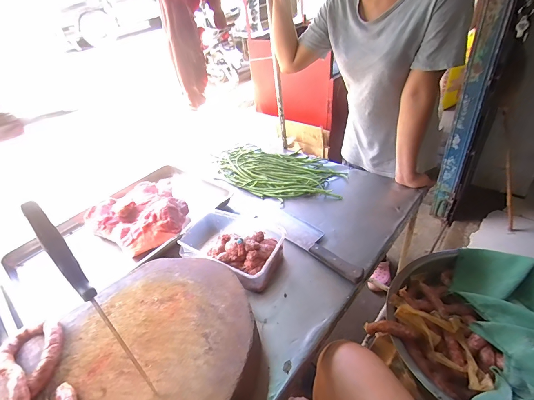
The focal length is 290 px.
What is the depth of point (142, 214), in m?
0.808
